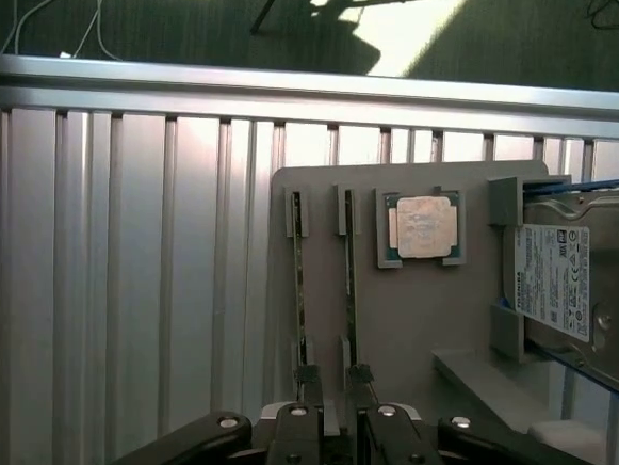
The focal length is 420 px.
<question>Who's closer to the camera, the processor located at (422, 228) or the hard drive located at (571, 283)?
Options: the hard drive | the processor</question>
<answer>the hard drive</answer>
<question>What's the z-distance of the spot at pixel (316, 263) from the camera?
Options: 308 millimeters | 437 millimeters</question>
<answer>308 millimeters</answer>
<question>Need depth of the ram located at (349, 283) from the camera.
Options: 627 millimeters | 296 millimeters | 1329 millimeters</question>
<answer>296 millimeters</answer>
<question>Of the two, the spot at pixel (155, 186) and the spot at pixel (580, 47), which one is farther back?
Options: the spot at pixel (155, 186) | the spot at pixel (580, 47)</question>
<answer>the spot at pixel (580, 47)</answer>
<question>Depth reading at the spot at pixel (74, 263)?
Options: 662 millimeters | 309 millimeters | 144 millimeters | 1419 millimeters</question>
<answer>309 millimeters</answer>
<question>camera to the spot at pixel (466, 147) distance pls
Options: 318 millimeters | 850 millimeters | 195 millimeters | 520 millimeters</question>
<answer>318 millimeters</answer>
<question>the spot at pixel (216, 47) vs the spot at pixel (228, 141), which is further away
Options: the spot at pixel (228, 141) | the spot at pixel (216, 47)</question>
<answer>the spot at pixel (216, 47)</answer>
